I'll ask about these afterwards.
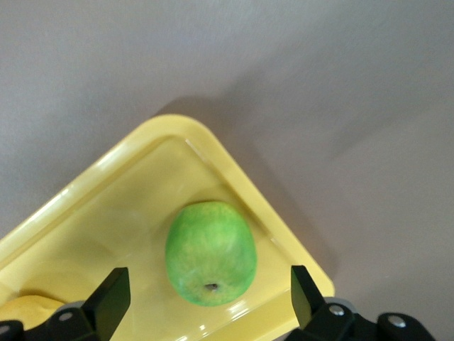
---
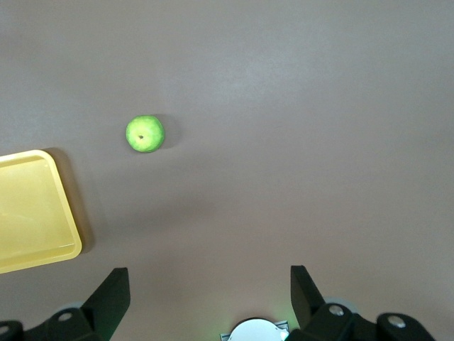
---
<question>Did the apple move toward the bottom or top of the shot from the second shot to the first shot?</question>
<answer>bottom</answer>
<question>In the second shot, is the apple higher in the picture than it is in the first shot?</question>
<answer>yes</answer>
